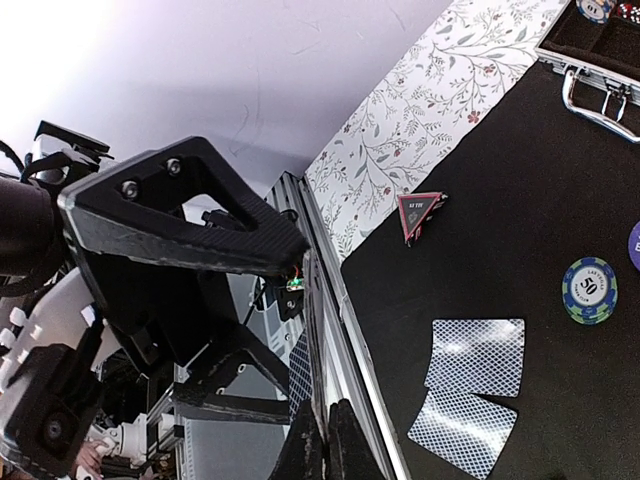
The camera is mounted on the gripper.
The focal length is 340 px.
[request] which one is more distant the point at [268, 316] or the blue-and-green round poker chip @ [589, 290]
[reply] the point at [268, 316]
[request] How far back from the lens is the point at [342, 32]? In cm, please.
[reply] 52.2 cm
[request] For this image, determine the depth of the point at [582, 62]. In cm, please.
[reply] 21.5 cm
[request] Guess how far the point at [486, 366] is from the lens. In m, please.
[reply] 0.240 m
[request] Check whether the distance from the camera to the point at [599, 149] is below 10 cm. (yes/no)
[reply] no
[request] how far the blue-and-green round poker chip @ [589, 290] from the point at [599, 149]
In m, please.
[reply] 0.132 m
